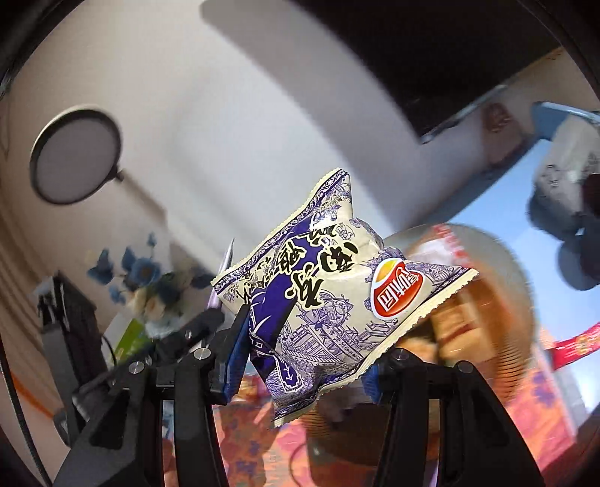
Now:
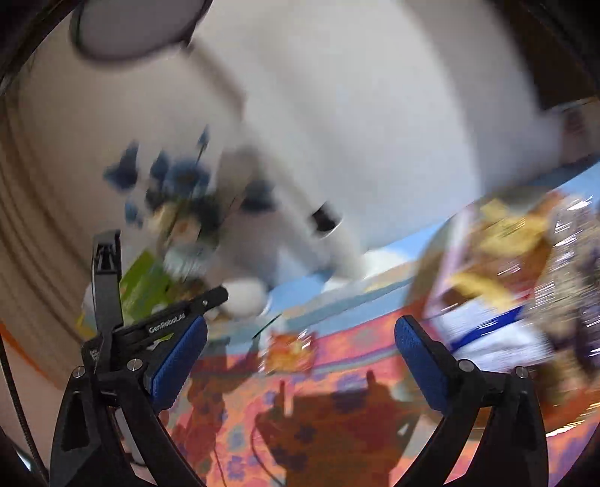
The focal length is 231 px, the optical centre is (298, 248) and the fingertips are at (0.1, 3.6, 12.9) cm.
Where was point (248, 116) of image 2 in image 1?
[170, 224]
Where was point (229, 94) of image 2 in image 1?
[154, 210]
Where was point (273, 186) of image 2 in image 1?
[210, 265]
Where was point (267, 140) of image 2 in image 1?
[190, 238]
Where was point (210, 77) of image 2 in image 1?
[140, 199]
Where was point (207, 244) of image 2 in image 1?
[172, 316]
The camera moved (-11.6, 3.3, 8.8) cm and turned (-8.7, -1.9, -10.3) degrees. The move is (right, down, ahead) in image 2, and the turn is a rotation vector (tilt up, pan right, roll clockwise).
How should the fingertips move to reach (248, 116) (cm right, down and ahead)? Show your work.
In image 1: (170, 224)
Lens distortion: too large to triangulate
Estimated depth ≈ 22.0 cm
Right of the camera ≈ -5.5 cm
Down from the camera ≈ -14.6 cm
Offset = (right, down, depth) − fingertips = (-5.5, -14.6, 22.0) − (0.1, 3.6, 12.9) = (-5.6, -18.2, 9.1) cm
Between the fingers? no
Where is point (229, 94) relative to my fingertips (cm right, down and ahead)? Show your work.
In image 1: (154, 210)
Lens distortion: too large to triangulate
Estimated depth ≈ 20.6 cm
Right of the camera ≈ -7.6 cm
Down from the camera ≈ -17.2 cm
Offset = (right, down, depth) − fingertips = (-7.6, -17.2, 20.6) − (0.1, 3.6, 12.9) = (-7.7, -20.8, 7.7) cm
Between the fingers? no
